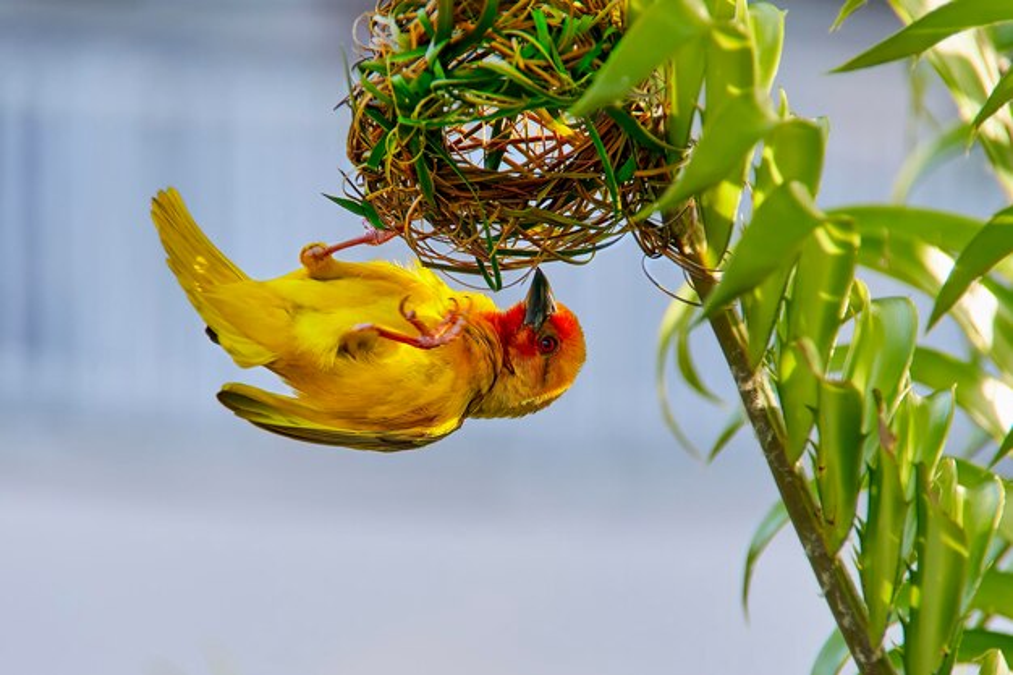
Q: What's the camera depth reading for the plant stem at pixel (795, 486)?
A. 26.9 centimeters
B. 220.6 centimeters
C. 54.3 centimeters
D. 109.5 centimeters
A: C.
